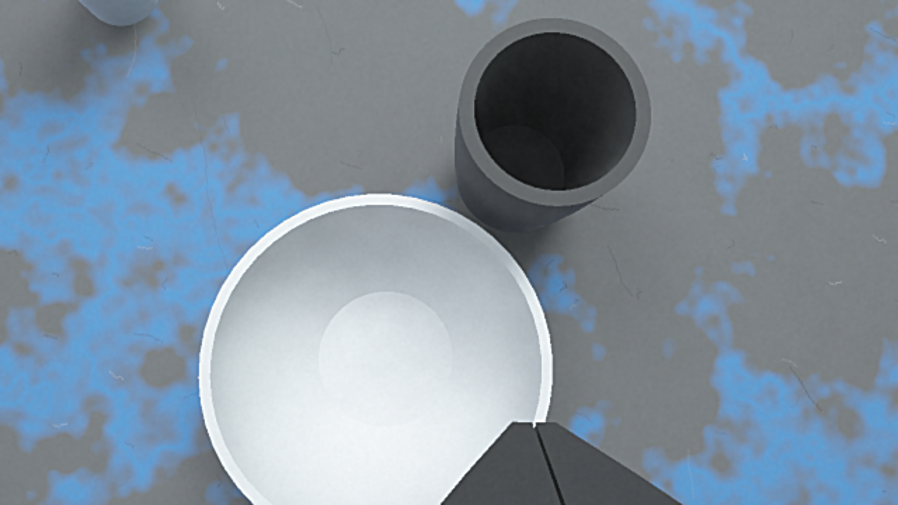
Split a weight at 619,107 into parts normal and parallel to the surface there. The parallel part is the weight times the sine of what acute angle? 89 degrees
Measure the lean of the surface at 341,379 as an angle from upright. 90 degrees
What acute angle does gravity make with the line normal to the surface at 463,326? 38 degrees
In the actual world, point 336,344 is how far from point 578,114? 110 mm
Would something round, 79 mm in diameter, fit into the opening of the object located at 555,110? No
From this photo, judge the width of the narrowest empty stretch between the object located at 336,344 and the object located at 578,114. 6 mm
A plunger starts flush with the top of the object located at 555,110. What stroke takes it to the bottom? 67 mm
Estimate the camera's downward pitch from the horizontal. 83 degrees
